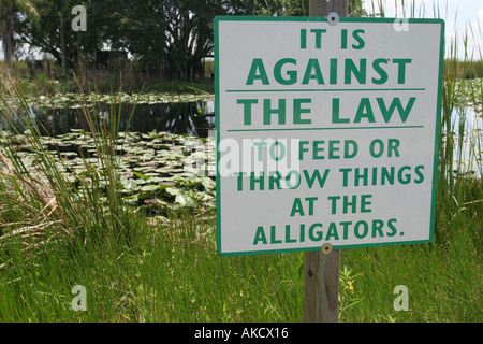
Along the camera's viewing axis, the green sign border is 1.8 m out.
